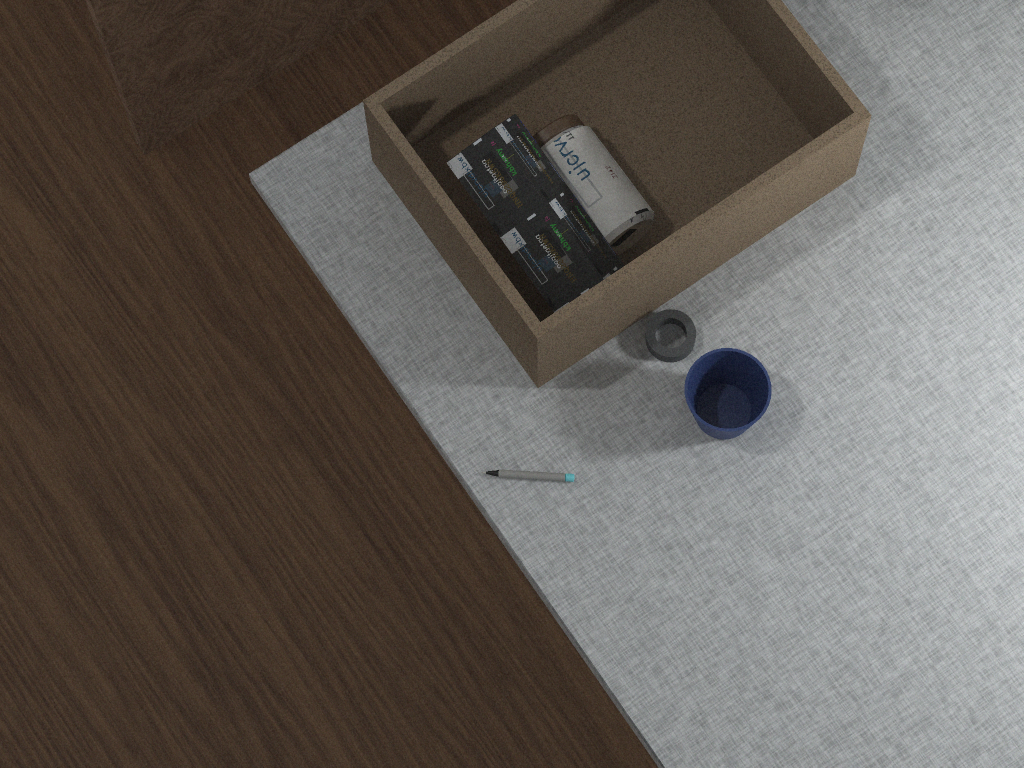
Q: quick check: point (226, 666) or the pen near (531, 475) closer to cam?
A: The pen near (531, 475) sits closer.
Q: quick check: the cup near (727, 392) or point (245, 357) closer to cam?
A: The cup near (727, 392) sits closer.
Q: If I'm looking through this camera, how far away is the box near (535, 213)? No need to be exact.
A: Roughly 3.0 meters.
